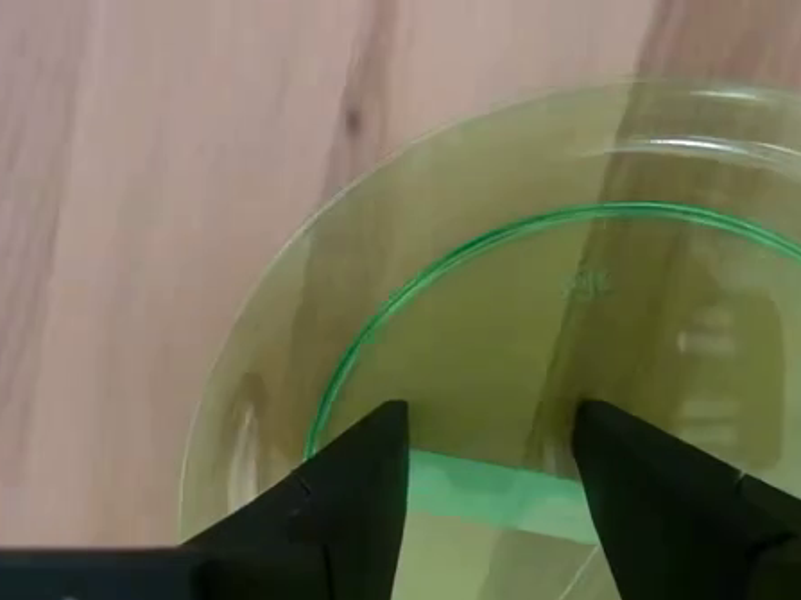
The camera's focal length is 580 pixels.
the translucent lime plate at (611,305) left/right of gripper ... Right
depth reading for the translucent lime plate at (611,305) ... 10 cm
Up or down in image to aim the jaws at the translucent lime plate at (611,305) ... Up
